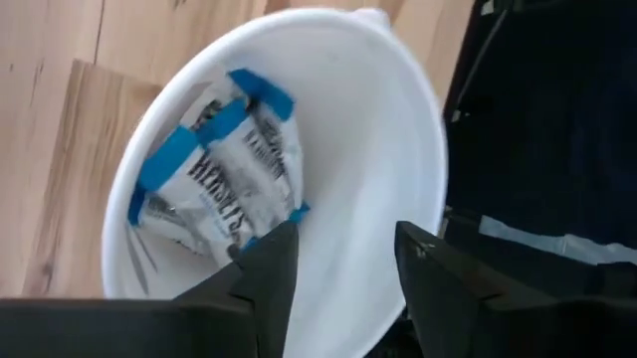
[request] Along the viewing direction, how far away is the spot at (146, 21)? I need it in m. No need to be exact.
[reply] 0.17
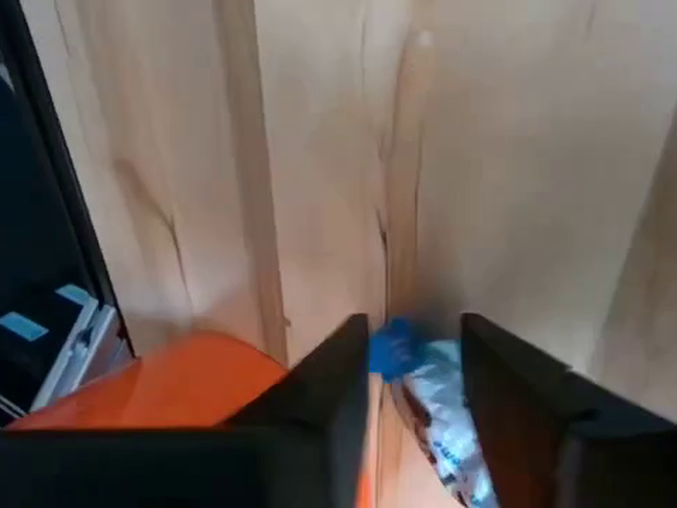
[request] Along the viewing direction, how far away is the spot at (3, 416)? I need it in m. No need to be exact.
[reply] 0.33
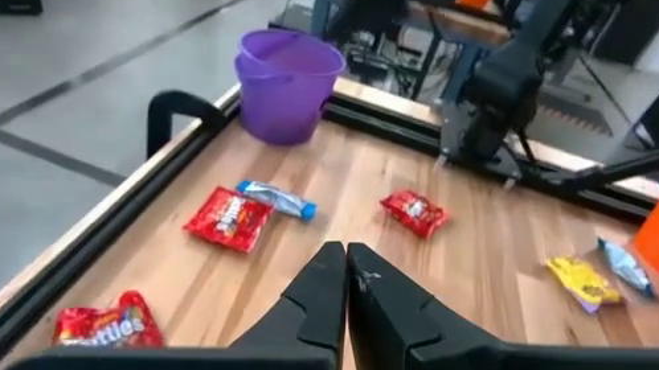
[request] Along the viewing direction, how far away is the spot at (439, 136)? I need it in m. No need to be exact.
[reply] 0.70
